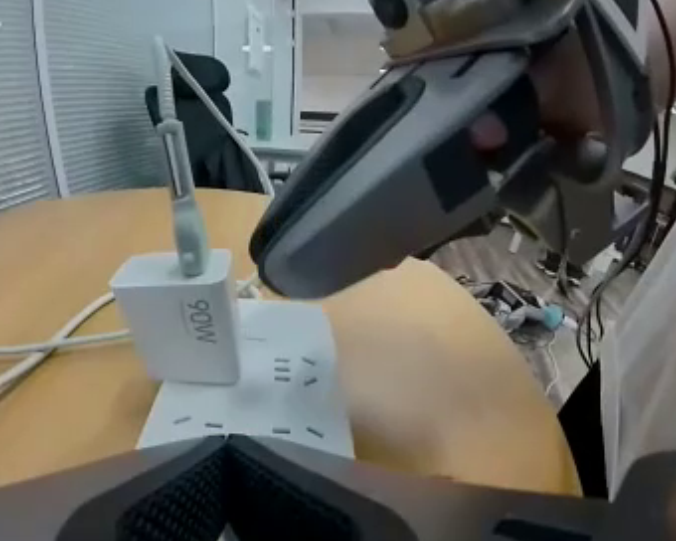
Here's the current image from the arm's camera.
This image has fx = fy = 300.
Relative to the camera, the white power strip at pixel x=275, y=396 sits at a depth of 123 millimetres.
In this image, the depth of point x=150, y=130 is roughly 961 millimetres.
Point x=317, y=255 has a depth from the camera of 93 millimetres.
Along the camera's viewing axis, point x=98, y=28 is 595 millimetres out.
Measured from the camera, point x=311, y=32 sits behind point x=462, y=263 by 478 millimetres.
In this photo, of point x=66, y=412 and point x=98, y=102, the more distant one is point x=98, y=102.
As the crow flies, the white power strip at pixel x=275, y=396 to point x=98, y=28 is 1169 millimetres.
